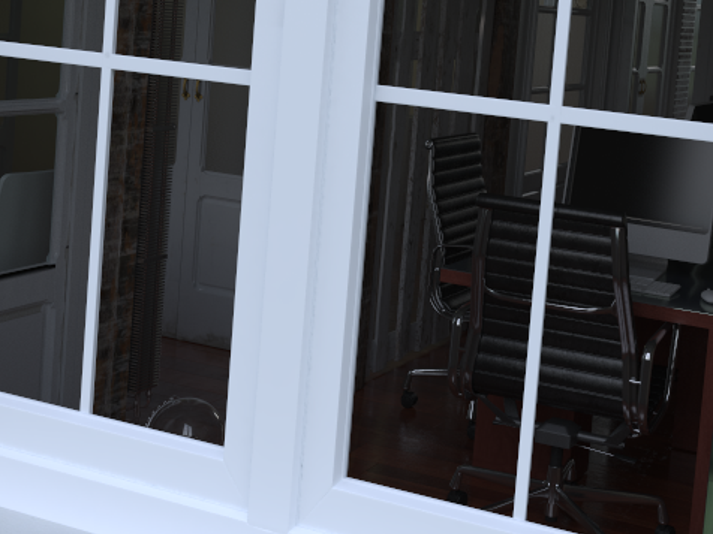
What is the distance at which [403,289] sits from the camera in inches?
219

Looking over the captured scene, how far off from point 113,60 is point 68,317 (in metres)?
1.88

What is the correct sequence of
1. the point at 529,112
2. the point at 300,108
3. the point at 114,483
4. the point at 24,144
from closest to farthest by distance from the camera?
the point at 529,112
the point at 300,108
the point at 114,483
the point at 24,144

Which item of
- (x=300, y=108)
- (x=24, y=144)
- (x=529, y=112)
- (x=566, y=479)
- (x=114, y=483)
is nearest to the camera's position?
(x=529, y=112)

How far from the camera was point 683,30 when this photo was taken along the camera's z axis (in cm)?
865

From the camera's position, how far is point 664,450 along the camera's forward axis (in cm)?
476

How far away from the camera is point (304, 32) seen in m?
1.84

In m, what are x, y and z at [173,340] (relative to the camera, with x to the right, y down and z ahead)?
(-0.77, 0.30, 5.81)

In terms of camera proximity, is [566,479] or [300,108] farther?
[566,479]

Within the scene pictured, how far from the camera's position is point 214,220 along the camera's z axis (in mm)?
5657

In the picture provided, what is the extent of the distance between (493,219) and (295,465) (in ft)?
5.82

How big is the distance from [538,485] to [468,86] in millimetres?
2359

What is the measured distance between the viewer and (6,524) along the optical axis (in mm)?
2169

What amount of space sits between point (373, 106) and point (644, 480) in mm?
2921

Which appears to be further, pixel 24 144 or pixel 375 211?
pixel 375 211

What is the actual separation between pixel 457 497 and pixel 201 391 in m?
1.38

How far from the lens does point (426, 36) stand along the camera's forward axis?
537 centimetres

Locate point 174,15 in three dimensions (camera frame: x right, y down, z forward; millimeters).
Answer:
(-540, -746, 3953)

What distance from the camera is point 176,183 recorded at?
5.71 m

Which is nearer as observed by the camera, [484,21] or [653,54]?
[484,21]

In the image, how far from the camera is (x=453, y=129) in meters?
5.76

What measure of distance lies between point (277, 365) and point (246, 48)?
12.1 feet

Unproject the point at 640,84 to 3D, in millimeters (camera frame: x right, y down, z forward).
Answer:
(1769, -1131, 8116)
